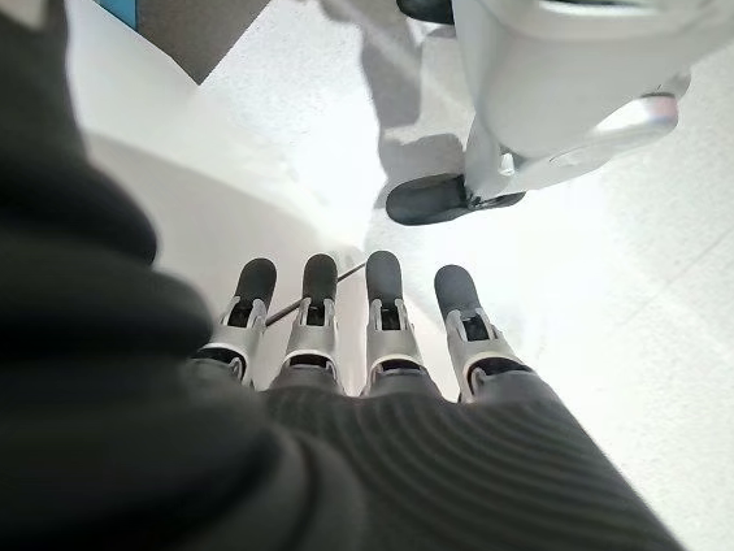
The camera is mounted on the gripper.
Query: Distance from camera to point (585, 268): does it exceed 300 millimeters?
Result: Yes
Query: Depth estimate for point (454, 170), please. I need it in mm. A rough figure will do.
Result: 557 millimeters
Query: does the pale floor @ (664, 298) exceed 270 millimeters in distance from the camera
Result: Yes
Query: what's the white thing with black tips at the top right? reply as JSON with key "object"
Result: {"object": "part of a robot hand"}
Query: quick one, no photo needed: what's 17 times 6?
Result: It's 102
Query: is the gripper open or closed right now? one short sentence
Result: The gripper is open, with its fingers extended.
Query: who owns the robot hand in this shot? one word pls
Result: Unknown
